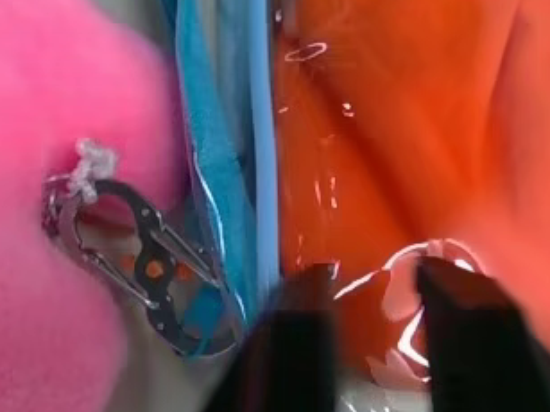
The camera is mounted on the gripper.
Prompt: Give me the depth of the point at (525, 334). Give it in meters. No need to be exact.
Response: 0.07

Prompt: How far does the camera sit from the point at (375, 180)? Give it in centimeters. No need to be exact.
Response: 12

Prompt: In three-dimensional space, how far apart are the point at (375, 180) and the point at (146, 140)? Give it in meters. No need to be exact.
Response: 0.04

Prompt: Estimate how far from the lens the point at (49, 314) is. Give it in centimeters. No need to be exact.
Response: 9

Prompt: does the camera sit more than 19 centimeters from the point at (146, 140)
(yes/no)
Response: no

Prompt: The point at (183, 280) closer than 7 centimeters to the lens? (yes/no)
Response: no

